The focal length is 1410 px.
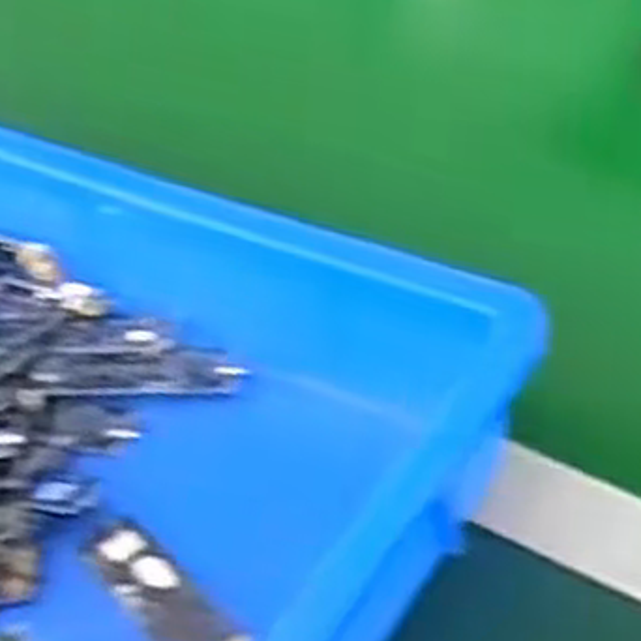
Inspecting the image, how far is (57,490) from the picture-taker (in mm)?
536

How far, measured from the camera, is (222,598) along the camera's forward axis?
50.6 cm

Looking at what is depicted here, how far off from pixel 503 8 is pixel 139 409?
2.546 ft

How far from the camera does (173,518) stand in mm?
525

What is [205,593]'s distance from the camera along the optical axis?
1.665ft

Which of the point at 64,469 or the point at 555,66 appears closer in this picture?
the point at 64,469

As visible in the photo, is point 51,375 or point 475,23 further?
point 475,23

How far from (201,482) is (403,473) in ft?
0.356

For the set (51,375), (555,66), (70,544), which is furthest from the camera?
(555,66)

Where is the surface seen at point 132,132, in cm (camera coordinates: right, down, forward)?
(-19.2, -19.4, 146.0)

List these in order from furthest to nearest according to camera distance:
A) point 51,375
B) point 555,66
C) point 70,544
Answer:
point 555,66
point 51,375
point 70,544

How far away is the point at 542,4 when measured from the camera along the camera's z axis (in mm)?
1225

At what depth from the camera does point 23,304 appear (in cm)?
61.5

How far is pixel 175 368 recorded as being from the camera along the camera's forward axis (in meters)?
0.583

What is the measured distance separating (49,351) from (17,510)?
3.29 inches

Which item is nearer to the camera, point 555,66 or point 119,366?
point 119,366

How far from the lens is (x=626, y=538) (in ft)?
1.693

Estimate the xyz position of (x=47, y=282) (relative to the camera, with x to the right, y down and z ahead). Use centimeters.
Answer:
(-11.7, -1.7, 62.2)

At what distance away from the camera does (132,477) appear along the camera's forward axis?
544mm

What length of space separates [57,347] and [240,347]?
0.075 m

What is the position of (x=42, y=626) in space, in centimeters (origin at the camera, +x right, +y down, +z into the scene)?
(-9.4, 10.4, 49.7)

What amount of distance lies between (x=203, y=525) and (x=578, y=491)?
0.138 m

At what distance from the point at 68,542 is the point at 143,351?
9.5cm
